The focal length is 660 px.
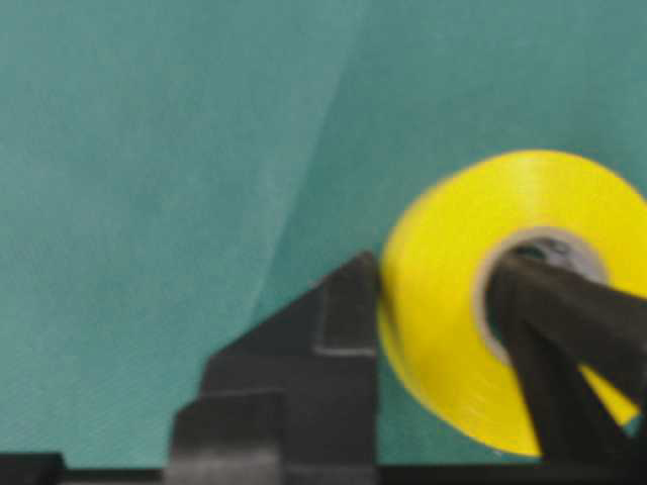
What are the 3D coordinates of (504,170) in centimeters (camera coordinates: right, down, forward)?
(4.4, -2.0, 15.7)

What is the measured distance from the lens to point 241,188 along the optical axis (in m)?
0.17

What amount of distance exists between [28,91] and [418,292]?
10.6cm

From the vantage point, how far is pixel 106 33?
16.4 cm

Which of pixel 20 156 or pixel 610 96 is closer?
pixel 20 156

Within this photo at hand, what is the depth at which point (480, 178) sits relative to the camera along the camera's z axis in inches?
6.18

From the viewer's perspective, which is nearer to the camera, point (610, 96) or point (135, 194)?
point (135, 194)

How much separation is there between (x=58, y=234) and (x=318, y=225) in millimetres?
64

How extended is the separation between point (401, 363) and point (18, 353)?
0.302ft

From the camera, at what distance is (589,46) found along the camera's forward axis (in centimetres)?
18.7

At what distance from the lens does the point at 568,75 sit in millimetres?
185

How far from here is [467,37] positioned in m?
0.18

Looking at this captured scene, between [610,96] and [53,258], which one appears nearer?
[53,258]

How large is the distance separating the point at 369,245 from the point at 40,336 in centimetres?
8.4

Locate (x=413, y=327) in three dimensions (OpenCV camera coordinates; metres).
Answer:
(0.022, 0.018, 0.154)

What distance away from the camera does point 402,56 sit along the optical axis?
0.581ft

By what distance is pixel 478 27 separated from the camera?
182 mm

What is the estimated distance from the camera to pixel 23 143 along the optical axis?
6.26 inches

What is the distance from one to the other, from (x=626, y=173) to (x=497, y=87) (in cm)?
4.5

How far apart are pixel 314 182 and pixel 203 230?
3.1 centimetres

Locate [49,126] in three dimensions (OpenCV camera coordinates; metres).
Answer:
(-0.066, -0.031, 0.160)
